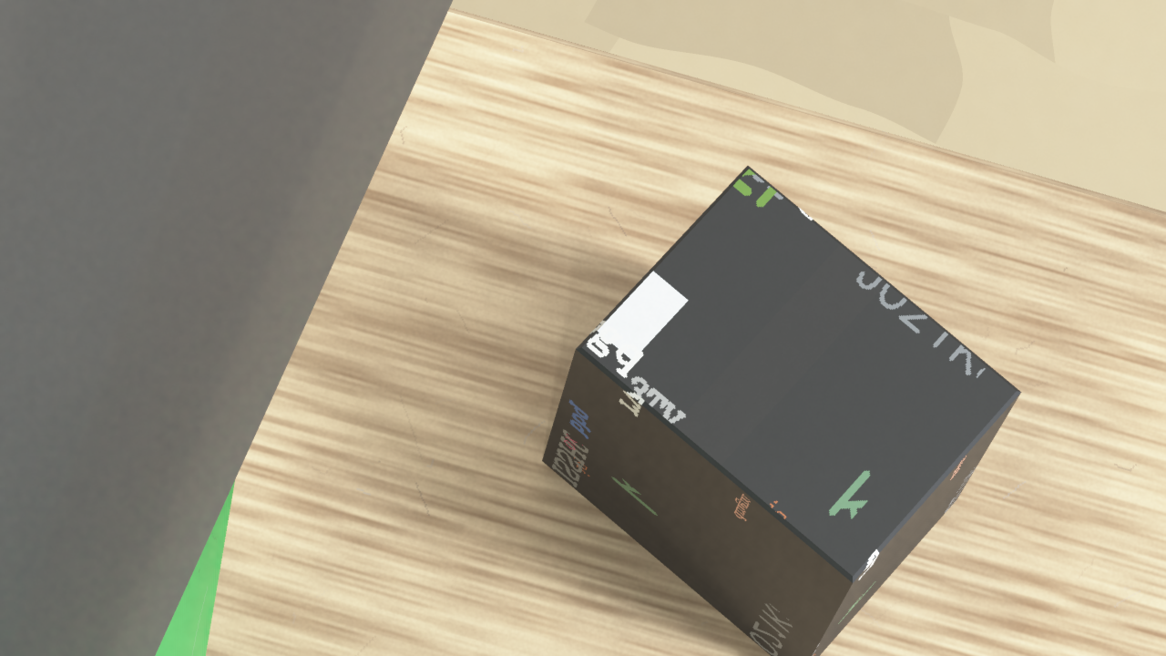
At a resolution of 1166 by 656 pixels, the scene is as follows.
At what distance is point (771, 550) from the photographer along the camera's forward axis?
831 mm

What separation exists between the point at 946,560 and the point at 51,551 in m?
0.411

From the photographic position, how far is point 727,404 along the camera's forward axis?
2.698 ft

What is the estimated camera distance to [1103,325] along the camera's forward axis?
35.88 inches

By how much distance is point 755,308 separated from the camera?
2.723 feet

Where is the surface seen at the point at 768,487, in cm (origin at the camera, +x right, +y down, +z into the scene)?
(3.5, 3.0, 81.8)

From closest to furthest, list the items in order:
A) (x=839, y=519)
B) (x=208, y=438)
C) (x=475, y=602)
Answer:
(x=208, y=438)
(x=839, y=519)
(x=475, y=602)

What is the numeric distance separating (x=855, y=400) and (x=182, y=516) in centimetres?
32.3

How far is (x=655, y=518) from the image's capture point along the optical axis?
0.865 m

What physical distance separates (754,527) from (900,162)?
122 mm

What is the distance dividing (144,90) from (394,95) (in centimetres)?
4.2

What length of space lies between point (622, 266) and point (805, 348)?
86mm

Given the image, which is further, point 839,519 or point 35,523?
point 839,519

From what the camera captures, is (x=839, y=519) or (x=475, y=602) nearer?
(x=839, y=519)

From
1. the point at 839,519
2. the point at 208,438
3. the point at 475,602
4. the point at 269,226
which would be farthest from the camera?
the point at 475,602

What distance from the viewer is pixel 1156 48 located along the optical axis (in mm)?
1722

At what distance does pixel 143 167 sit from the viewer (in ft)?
1.271

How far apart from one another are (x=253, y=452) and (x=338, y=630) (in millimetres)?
41

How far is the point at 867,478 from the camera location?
820 millimetres

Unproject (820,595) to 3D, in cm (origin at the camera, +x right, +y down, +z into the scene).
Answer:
(4.6, 5.1, 83.1)

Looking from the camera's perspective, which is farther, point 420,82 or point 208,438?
point 420,82

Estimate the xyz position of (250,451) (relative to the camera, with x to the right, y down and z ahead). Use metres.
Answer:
(-0.068, 0.025, 0.882)

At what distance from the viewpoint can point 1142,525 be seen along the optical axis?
35.31 inches
